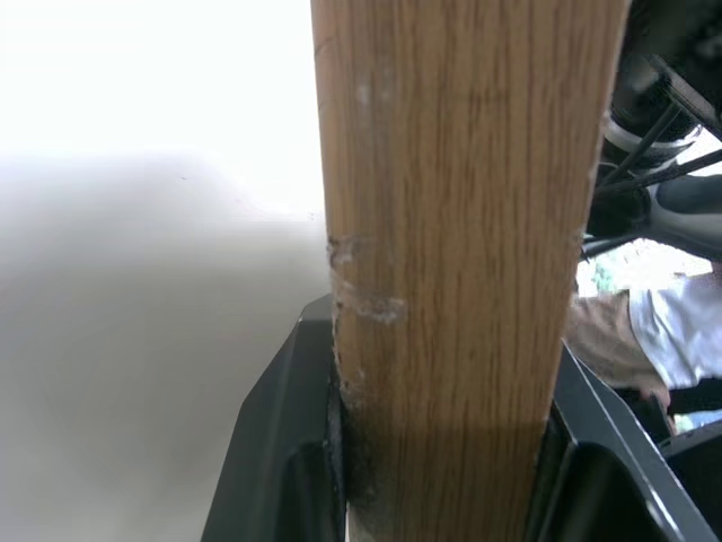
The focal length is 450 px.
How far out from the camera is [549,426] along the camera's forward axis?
0.200 feet

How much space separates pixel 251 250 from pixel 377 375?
0.127 m

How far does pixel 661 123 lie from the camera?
0.655 ft

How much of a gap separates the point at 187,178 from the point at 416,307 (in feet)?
0.436

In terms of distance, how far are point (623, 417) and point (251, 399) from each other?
0.168 ft

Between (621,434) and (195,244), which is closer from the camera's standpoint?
(621,434)

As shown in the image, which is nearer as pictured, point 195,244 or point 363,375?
point 363,375

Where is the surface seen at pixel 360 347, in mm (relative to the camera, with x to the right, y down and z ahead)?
(0, 10, 59)

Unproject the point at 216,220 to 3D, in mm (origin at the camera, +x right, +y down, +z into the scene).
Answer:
(-54, -19, 167)

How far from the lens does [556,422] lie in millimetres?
61

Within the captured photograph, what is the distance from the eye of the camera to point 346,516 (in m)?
0.067

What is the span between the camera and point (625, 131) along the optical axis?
0.836ft

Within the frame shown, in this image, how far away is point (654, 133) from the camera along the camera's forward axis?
221 mm

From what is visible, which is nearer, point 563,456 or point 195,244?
point 563,456

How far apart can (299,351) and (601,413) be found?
0.144 feet

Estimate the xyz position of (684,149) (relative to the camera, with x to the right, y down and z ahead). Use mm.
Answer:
(184, -70, 251)

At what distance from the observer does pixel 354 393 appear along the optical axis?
0.062 metres

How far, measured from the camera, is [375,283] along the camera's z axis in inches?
2.23

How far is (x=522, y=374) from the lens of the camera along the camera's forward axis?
2.32 inches
